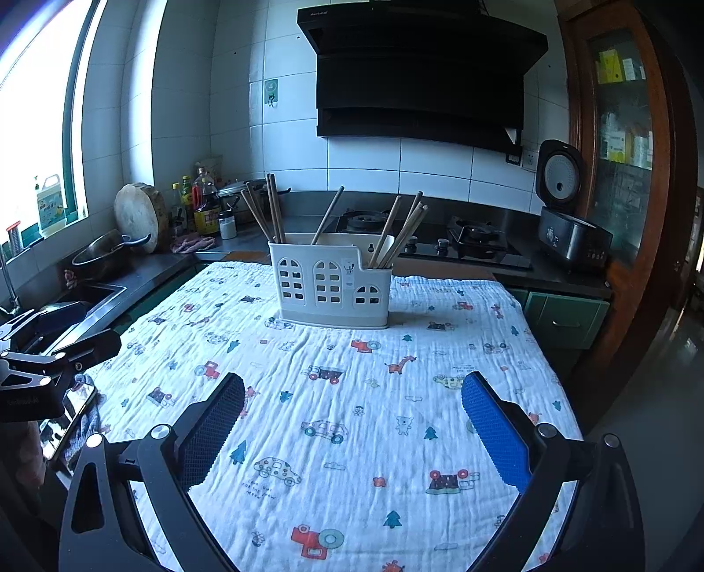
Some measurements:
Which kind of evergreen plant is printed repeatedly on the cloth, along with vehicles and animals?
Tree

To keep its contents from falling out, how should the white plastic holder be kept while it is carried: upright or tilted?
Upright

Check the photo: how much farther is point 412,259 than point 128,344, in m? Leave out the unit.
0.414

What's the camera depth reading for point 443,470, in m? Leave out the unit.
0.229

What's the distance to point 552,255 from the camera position, in m? Leave out the unit.
0.813

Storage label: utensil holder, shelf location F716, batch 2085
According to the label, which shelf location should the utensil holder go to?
The utensil holder should go to shelf location F716.

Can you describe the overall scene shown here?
This is a kitchen with pale tiled walls, a dark range hood above a stove, and a window on the left. In the middle, a table covered with a printed cloth holds a white plastic utensil holder with sticks standing in it. Black gripper parts reach in at the bottom and left.

Given 1.5 m, is the rice cooker near 568,220 nearer the camera than that? Reply YES or NO.
YES

